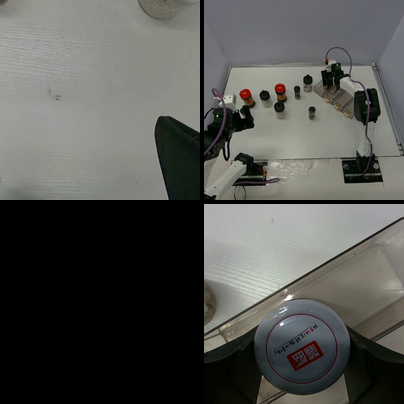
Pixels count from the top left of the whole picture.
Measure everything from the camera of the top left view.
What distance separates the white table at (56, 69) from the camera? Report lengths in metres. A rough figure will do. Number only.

0.39

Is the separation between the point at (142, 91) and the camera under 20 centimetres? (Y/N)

N

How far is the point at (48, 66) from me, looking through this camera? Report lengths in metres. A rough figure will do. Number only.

0.39

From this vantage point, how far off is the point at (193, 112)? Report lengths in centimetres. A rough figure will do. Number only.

43

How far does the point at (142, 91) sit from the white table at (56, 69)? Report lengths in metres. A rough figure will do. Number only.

0.11

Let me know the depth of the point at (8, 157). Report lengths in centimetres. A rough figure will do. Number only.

38

